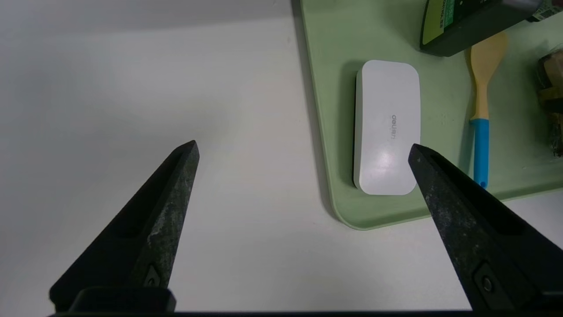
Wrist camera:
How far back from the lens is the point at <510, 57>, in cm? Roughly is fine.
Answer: Somewhere near 32 cm.
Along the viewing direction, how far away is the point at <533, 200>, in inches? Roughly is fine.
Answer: 13 in or so.
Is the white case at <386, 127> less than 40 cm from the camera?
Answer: Yes
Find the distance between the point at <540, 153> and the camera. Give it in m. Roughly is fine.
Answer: I'd say 0.33 m.
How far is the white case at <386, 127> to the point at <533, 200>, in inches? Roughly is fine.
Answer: Estimated: 9 in.
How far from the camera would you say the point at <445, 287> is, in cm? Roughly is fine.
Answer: I'd estimate 31 cm.
